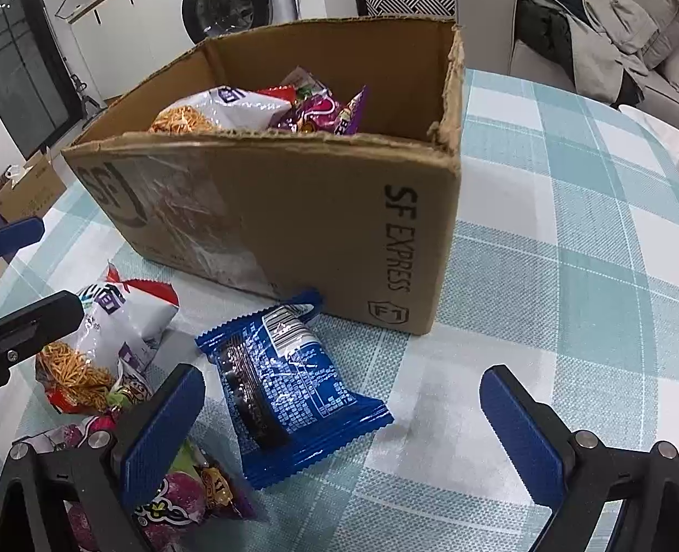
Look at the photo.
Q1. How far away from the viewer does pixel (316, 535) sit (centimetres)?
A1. 10.1 centimetres.

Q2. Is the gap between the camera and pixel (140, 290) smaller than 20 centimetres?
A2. Yes.

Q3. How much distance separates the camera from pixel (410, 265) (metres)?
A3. 0.101 metres.

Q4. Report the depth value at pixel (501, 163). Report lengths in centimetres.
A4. 21.1 centimetres.

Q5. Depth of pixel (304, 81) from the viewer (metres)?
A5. 0.191 metres.

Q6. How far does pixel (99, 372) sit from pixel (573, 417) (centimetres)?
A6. 20.7 centimetres.

